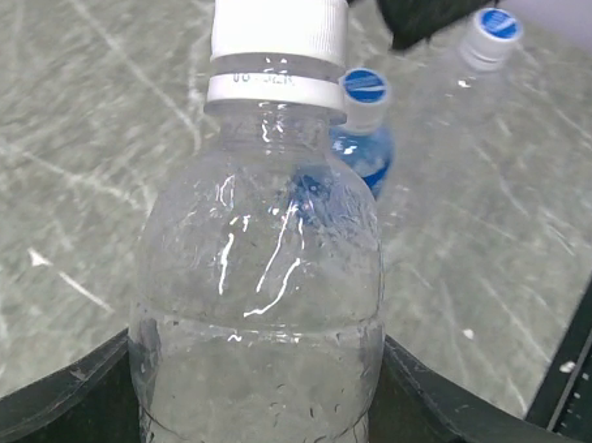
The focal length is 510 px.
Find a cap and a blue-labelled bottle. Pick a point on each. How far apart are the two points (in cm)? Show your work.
Cap: at (496, 31), depth ≈ 30.6 cm
Blue-labelled bottle: at (363, 142), depth ≈ 30.3 cm
Gap across the image ≈ 10.6 cm
Depth gap = 30.6 − 30.3 = 0.3 cm
Total distance = √(gap across the image² + depth gap²) = √(10.6² + 0.3²) = 10.6 cm
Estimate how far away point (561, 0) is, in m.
0.642
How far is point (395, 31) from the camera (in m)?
0.085
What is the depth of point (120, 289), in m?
0.440
